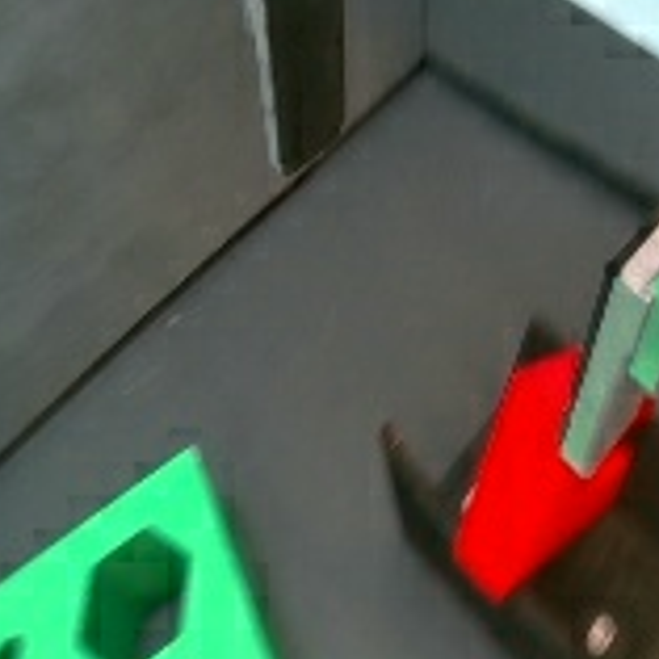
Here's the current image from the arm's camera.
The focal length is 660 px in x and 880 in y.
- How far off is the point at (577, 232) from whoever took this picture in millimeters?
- 405 millimetres
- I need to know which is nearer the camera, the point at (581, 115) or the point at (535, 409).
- the point at (535, 409)
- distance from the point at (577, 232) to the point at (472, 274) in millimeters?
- 70 millimetres
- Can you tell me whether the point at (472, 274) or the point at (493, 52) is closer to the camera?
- the point at (472, 274)
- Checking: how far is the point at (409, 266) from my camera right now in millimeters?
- 422 millimetres
